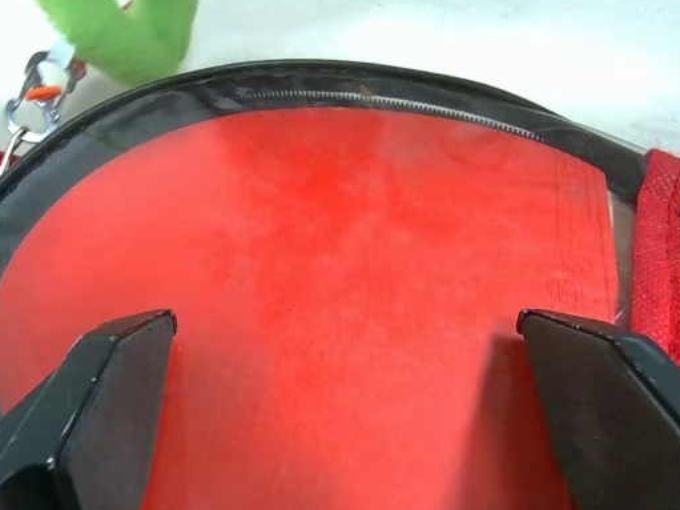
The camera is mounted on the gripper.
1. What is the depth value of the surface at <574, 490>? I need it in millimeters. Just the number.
85
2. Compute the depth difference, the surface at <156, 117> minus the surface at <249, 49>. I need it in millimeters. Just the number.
-62
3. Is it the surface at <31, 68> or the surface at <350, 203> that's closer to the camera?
surface at <350, 203>
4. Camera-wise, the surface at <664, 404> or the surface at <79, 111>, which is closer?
surface at <664, 404>
